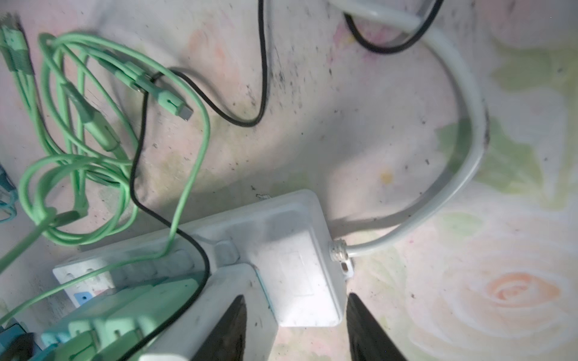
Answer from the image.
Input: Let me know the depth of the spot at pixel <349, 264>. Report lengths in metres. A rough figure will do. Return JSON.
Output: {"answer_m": 0.14}
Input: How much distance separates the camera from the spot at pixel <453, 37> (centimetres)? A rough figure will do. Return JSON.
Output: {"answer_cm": 9}
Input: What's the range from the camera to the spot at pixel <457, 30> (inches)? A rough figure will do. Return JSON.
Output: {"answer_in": 4}
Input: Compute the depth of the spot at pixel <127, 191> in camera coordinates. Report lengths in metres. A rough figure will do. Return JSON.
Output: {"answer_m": 0.16}
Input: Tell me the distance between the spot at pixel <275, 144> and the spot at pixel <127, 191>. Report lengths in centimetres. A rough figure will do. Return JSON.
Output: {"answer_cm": 13}
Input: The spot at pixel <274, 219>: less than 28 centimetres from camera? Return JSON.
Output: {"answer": true}
